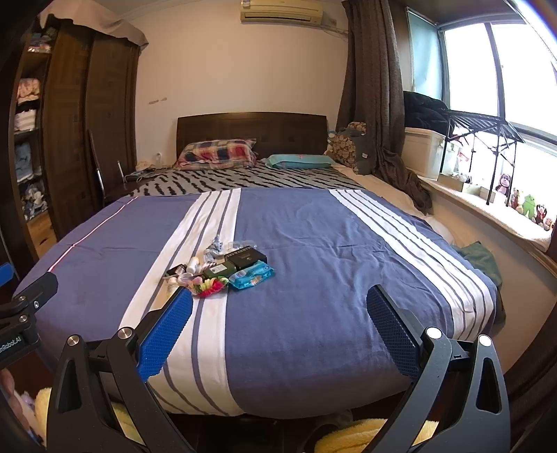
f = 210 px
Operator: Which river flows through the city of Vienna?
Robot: The Danube
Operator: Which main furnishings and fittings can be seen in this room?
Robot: Bed, pillows, wardrobe, curtain, window, air conditioner
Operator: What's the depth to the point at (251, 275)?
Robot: Approximately 40.7cm.
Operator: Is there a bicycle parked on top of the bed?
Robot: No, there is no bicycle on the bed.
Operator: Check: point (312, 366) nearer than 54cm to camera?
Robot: Yes.
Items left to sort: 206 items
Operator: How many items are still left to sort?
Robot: 206 items
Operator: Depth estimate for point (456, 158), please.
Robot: Approximately 106.1cm.
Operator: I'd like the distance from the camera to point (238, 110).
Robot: Approximately 183.4cm.
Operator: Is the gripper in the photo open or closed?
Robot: Open
